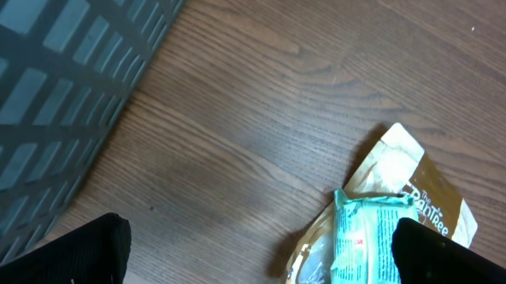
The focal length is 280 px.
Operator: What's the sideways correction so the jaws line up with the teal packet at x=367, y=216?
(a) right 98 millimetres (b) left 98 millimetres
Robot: a
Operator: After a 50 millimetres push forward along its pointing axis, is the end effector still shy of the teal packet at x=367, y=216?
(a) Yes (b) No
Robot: a
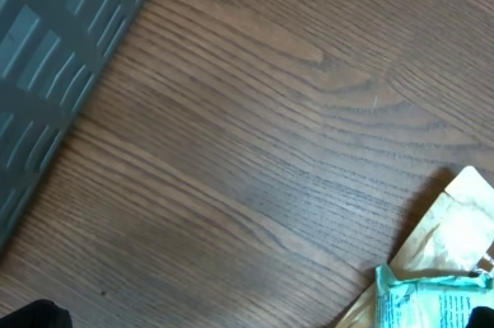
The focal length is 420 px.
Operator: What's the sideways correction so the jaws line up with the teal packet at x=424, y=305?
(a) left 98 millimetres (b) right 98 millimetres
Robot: b
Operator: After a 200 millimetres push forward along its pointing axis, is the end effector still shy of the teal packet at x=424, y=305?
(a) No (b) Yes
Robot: a
